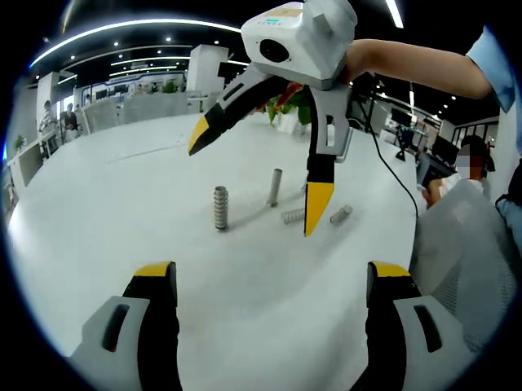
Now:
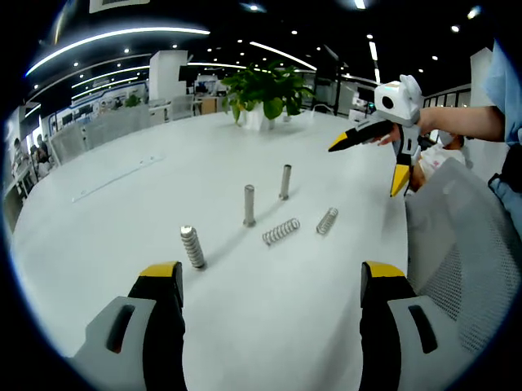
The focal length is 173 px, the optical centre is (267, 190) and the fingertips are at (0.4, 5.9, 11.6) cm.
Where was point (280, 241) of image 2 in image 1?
[297, 223]
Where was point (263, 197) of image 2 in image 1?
[287, 186]
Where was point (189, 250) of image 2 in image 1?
[218, 209]
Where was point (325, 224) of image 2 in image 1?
[339, 217]
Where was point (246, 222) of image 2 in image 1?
[269, 202]
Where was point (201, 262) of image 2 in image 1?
[224, 224]
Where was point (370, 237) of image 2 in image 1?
[379, 237]
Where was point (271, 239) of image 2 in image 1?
[289, 219]
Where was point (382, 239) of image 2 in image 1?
[389, 241]
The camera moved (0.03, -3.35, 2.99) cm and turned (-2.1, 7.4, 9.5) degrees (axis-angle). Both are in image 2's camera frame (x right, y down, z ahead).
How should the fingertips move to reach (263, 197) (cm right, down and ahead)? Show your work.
Same point in image 1: (287, 186)
Lens distortion: small
With the camera's turn undone = (287, 186) rotated by (2.1, -7.4, -9.5) degrees = (263, 178)
Disparity in y = 178 − 197 = -19 px
Pixels from centre = 178 − 190 = -12 px
Depth = (focal length × move down − pixels from centre × move ahead) ÷ disparity = (173 × (-3.35) − (-12) × 2.99) ÷ (-19) = (-579.55 − (-35.88)) ÷ (-19) = -543.67 ÷ (-19) = 28.6 cm
Right of the camera ≈ -0.8 cm
Down from the camera ≈ 1.1 cm
From the fingertips = (right, down, depth) − fingertips = (-0.8, 1.1, 28.6) − (0.4, 5.9, 11.6) = (-1.2, -4.8, 17.0) cm
Between the fingers? no
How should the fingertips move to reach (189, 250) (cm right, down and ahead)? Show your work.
Same point in image 1: (218, 209)
Lens distortion: too large to triangulate
Depth ≈ 14.7 cm
Right of the camera ≈ -7.5 cm
Down from the camera ≈ 5.8 cm
From the fingertips = (right, down, depth) − fingertips = (-7.5, 5.8, 14.7) − (0.4, 5.9, 11.6) = (-7.9, -0.1, 3.1) cm
Between the fingers? no
